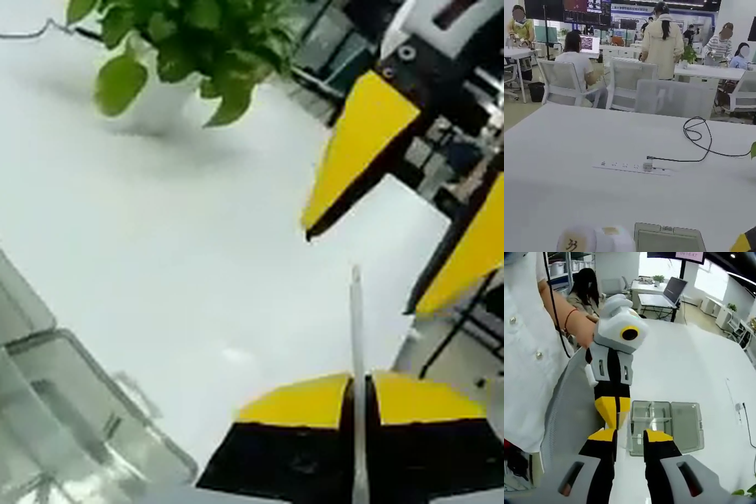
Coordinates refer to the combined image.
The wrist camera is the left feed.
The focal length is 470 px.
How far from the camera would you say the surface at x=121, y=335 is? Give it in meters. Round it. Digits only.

0.36

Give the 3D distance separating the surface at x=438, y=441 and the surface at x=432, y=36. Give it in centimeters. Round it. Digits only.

12

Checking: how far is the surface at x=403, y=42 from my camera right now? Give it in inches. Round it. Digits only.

5

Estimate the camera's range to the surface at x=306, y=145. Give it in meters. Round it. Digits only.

1.30

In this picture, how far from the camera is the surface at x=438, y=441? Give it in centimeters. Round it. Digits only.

8

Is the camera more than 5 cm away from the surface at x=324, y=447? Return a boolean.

true

